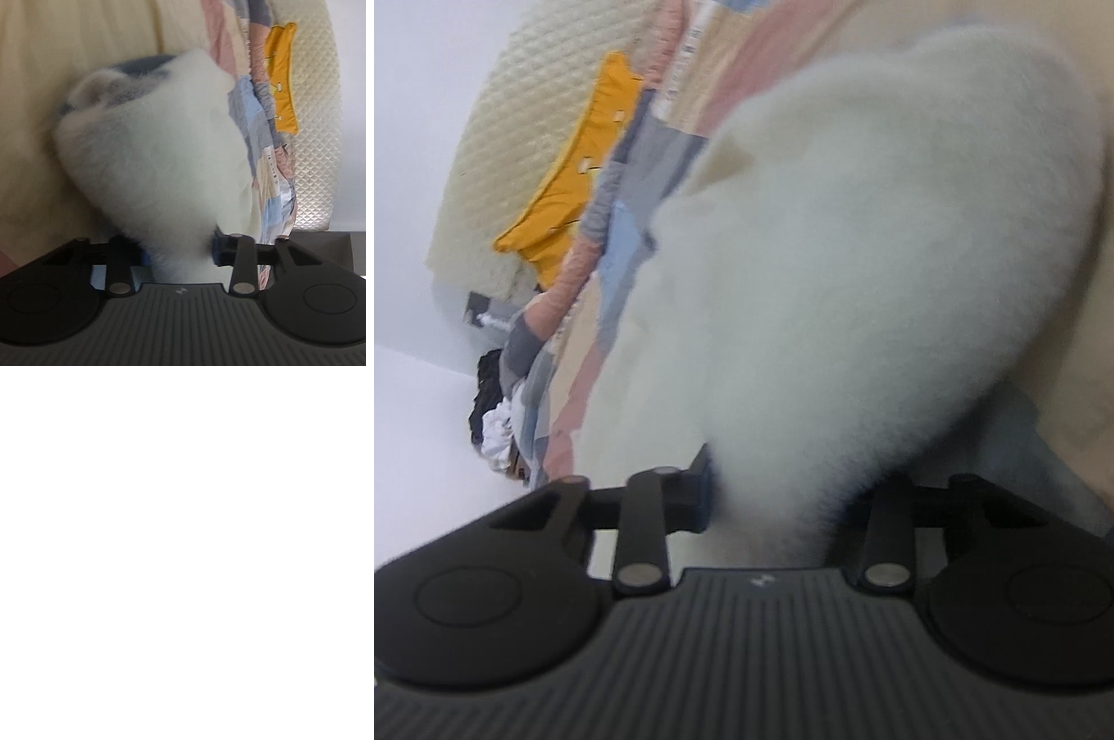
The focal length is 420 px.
Q1. Can you tell how far pixel (482, 321) is from the camera? Report lengths in inches. Format: JSON
A1. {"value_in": 54.8}

Q2. What's the distance from my viewpoint to pixel (750, 58)? Report lengths in inches. Format: JSON
A2. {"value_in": 16.6}

Q3. What's the depth to pixel (957, 455)? Report lengths in inches. Format: JSON
A3. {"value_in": 4.8}

Q4. Next, the distance between pixel (750, 58) and pixel (482, 321). Report lengths in inches. Format: JSON
A4. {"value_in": 55.9}

Q5. Is pixel (594, 335) more remote from the camera than pixel (638, 87)? Format: JSON
A5. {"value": false}

Q6. How far does the camera sit from pixel (671, 62)? Report lengths in inches. Format: JSON
A6. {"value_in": 24.6}

Q7. Find the depth of pixel (646, 60). Report lengths in inches. Format: JSON
A7. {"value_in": 35.2}

